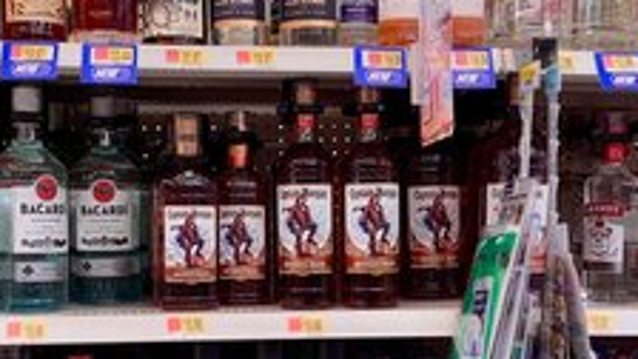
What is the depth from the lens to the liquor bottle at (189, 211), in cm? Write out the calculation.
Edges: (184, 112), (184, 309)
Actual span parallel to the image plane ≈ 33.4 cm
Span in pixels = 309 − 112 = 197 px
Focal length ≈ 1020 px
Distance = focal length × actual span / span in pixels = 1020 × 33.4 / 197 = 172.9 cm
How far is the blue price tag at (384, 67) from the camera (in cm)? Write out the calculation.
Edges: (353, 67), (408, 67)
Actual span parallel to the image plane ≈ 9.0 cm
Span in pixels = 408 − 353 = 55 px
Distance = focal length × actual span / span in pixels = 1020 × 9.0 / 55 = 166.9 cm
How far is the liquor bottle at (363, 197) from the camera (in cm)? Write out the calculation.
Edges: (365, 88), (373, 306)
Actual span parallel to the image plane ≈ 37.8 cm
Span in pixels = √((373 − 365)² + (306 − 88)²) = 218 px
Distance = focal length × actual span / span in pixels = 1020 × 37.8 / 218 = 176.9 cm
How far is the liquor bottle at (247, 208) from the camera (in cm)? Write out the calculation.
Edges: (244, 111), (244, 306)
Actual span parallel to the image plane ≈ 33.7 cm
Span in pixels = 306 − 111 = 195 px
Distance = focal length × actual span / span in pixels = 1020 × 33.7 / 195 = 176.3 cm
